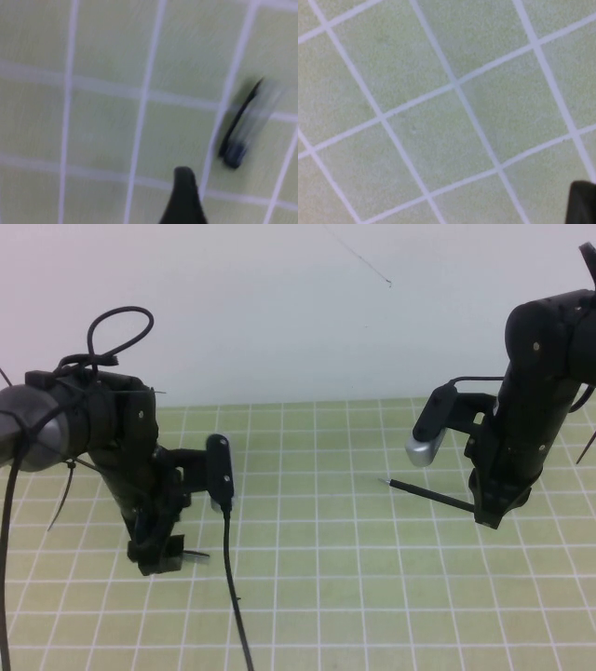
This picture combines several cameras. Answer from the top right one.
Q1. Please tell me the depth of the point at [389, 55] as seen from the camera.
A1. The distance between the lens and the point at [389, 55] is 179 mm.

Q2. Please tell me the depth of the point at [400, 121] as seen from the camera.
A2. The distance between the lens and the point at [400, 121] is 191 mm.

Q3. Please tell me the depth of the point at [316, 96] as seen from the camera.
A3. The distance between the lens and the point at [316, 96] is 187 mm.

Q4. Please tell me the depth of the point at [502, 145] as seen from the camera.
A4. The distance between the lens and the point at [502, 145] is 196 mm.

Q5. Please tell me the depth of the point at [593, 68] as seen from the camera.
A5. The distance between the lens and the point at [593, 68] is 182 mm.

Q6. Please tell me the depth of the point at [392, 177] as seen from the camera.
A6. The distance between the lens and the point at [392, 177] is 203 mm.

